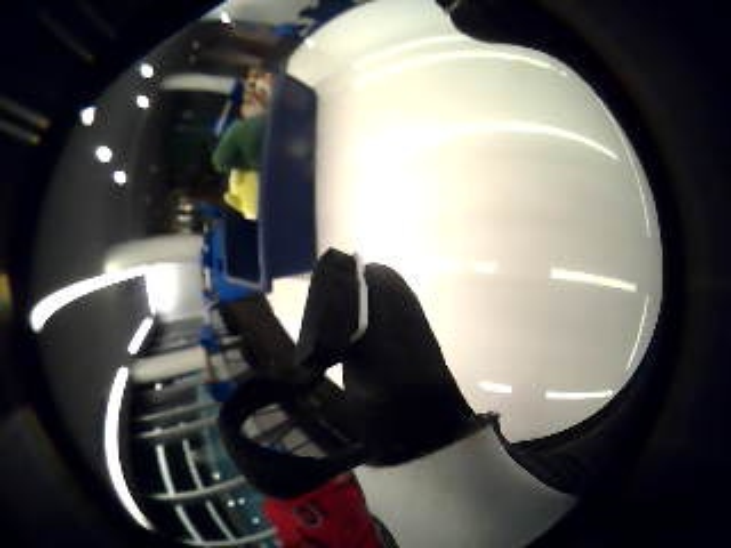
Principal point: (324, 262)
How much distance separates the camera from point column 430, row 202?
15.1 centimeters
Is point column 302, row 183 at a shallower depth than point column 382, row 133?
no
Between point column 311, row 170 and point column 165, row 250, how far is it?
411.5 centimeters
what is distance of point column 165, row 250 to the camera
280.3 centimeters
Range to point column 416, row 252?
16.7 centimeters
